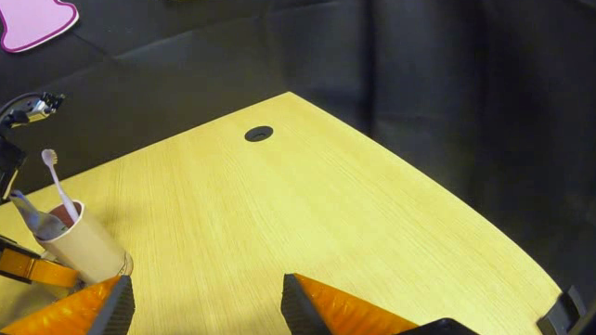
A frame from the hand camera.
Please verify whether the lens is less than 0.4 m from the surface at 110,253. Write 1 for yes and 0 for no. 1
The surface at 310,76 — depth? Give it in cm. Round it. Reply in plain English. Looking through the camera, the surface at 310,76 is about 66 cm away.
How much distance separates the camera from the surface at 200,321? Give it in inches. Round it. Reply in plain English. The distance from the camera to the surface at 200,321 is 10 in.
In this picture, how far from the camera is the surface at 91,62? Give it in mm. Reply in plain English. The range from the camera to the surface at 91,62 is 403 mm.
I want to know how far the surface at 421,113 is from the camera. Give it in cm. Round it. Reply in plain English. The estimated depth of the surface at 421,113 from the camera is 60 cm.
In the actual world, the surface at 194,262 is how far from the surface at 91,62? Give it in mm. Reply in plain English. The vector from the surface at 194,262 to the surface at 91,62 has a length of 430 mm.
